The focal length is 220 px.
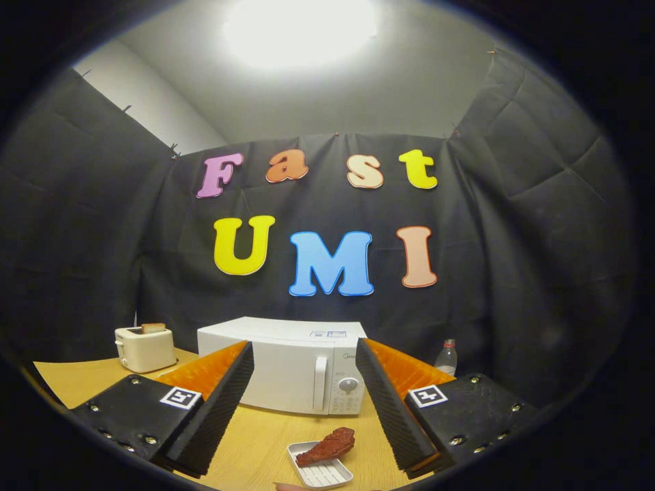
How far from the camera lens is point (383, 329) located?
0.780 m

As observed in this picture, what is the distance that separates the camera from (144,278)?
84.5 cm

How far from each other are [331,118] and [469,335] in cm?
244.1

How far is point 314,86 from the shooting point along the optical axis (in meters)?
1.626

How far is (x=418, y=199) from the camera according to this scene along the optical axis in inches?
37.71

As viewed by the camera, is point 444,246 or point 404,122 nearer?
point 444,246

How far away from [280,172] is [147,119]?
1450 mm

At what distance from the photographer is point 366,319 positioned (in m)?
0.799

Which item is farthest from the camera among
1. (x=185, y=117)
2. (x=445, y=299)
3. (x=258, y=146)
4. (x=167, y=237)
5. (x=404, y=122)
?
(x=404, y=122)

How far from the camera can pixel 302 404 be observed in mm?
357

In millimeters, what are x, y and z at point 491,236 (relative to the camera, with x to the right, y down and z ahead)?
(708, -50, 772)

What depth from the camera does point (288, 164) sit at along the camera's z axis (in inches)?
42.04

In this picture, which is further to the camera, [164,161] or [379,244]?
[164,161]

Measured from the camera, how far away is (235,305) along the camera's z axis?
845mm

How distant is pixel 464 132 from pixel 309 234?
1.085 metres

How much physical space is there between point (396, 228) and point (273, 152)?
2.620ft

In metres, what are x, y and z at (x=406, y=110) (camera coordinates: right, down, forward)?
(0.862, -1.612, 1.808)

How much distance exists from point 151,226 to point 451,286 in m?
1.501

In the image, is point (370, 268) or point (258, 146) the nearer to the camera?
point (370, 268)

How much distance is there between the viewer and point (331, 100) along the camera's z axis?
180.5 cm

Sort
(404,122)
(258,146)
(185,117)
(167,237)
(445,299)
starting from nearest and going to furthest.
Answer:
(445,299) < (167,237) < (258,146) < (185,117) < (404,122)

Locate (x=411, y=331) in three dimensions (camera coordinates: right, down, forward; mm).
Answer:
(332, 377, 766)

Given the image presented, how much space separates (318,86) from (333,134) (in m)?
1.146
